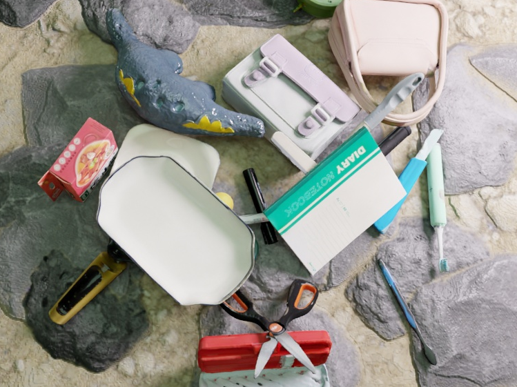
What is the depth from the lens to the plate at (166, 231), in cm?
97.6
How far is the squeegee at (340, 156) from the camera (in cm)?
100.9
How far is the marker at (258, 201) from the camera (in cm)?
104.5
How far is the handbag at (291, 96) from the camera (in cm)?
106.0
